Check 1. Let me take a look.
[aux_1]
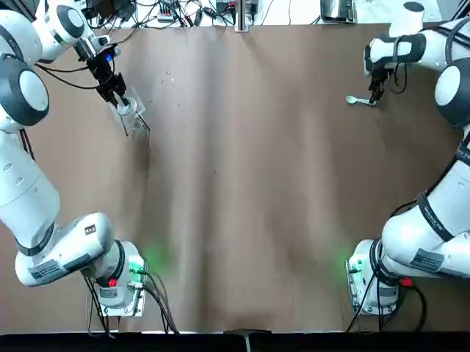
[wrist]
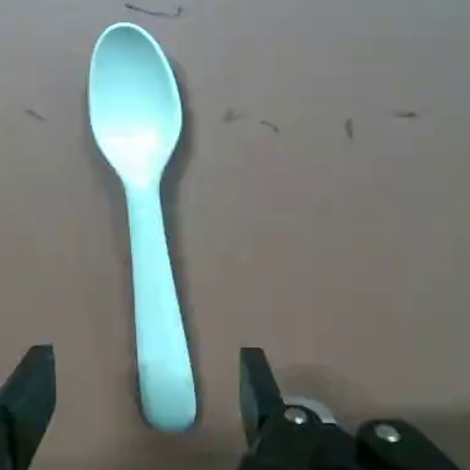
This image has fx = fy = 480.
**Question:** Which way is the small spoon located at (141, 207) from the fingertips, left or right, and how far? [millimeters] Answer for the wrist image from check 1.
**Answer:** Looks like 4 millimetres to the left.

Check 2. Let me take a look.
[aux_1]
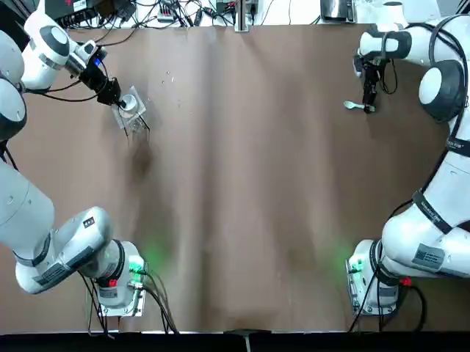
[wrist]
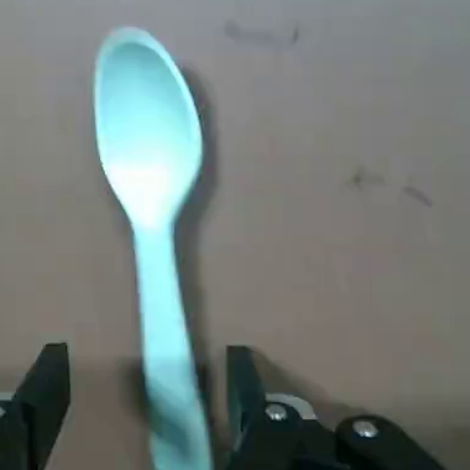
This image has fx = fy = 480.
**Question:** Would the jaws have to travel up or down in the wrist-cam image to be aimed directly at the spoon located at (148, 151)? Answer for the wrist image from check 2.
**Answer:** Up, in the camera frame.

